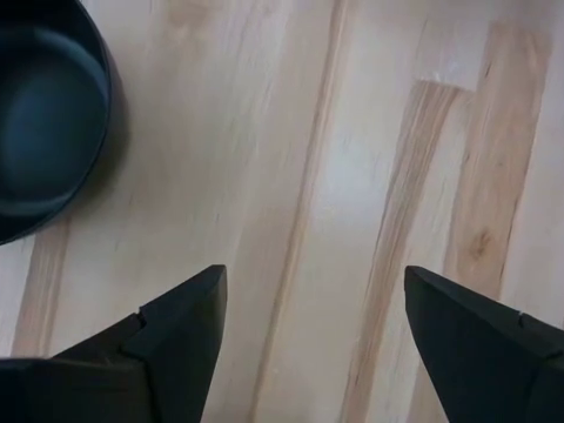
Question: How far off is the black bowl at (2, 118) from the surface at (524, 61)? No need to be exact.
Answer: 384 mm

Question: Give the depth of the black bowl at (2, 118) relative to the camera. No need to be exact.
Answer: 267 mm

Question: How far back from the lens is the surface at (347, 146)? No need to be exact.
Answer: 279 mm

